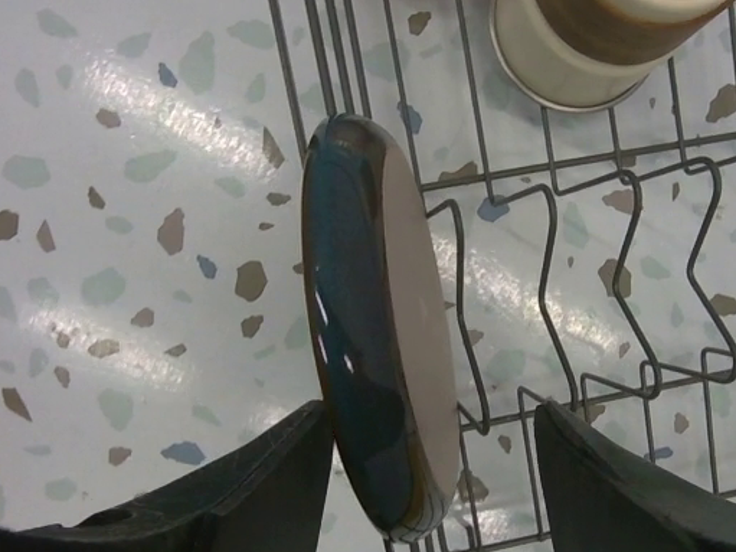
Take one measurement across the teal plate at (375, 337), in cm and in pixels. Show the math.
Physical size ~ 11.9 cm
Edges: (344, 115), (414, 540)
Apparent size = sqrt((414 - 344)**2 + (540 - 115)**2) = 431 px
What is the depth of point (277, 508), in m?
0.099
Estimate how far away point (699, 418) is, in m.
0.297
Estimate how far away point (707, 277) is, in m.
0.288
